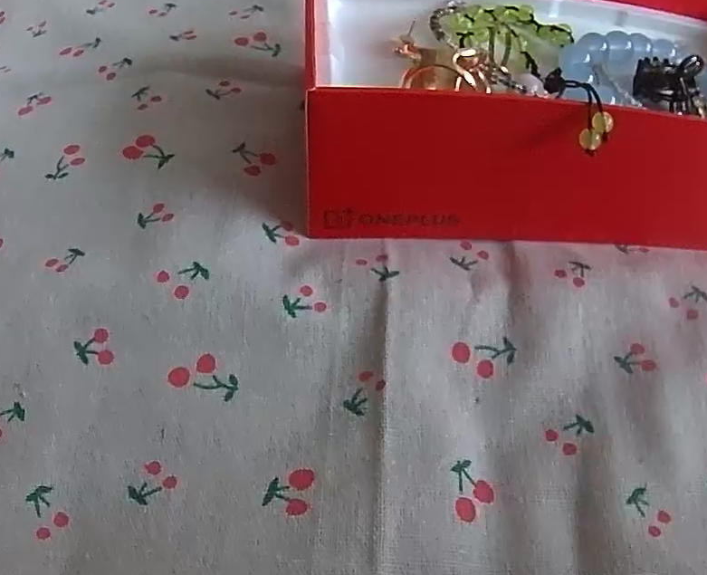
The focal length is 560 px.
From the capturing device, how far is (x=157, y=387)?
0.171 metres

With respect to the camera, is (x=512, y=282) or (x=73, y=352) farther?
(x=512, y=282)

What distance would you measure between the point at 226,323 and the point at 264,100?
0.329 ft

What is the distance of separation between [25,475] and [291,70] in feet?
0.589

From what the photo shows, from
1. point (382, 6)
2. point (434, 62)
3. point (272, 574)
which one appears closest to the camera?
point (272, 574)

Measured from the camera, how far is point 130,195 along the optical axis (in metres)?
0.208

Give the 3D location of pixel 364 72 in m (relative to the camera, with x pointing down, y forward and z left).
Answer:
(-0.067, 0.200, -0.004)

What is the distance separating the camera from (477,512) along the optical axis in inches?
6.10

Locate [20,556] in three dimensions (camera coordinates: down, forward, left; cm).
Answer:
(6.5, 14.1, 8.4)

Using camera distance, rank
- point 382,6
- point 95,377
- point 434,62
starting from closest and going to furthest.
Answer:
point 95,377 < point 434,62 < point 382,6

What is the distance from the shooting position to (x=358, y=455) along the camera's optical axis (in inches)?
6.40

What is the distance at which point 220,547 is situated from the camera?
14.6 centimetres

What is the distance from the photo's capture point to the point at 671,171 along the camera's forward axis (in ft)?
0.611

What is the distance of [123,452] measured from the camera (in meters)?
0.161

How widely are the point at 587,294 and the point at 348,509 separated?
0.100 m

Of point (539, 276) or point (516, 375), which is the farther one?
point (539, 276)

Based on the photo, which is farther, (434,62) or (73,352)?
(434,62)

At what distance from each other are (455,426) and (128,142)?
0.484 ft

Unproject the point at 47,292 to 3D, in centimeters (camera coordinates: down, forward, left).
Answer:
(0.0, 18.6, 9.2)

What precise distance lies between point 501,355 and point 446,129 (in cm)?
6.4

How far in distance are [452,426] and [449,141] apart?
0.250 feet

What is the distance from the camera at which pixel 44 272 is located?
191 millimetres

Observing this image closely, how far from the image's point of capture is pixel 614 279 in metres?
0.202
